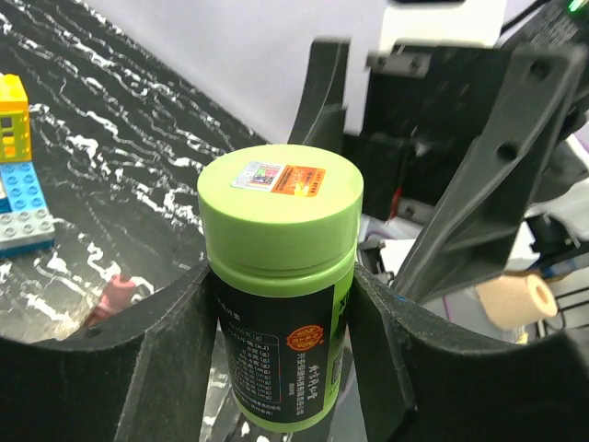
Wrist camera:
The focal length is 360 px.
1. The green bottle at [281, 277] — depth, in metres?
Somewhere near 0.099 metres.
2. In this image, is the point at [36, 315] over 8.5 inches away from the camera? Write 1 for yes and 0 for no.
1
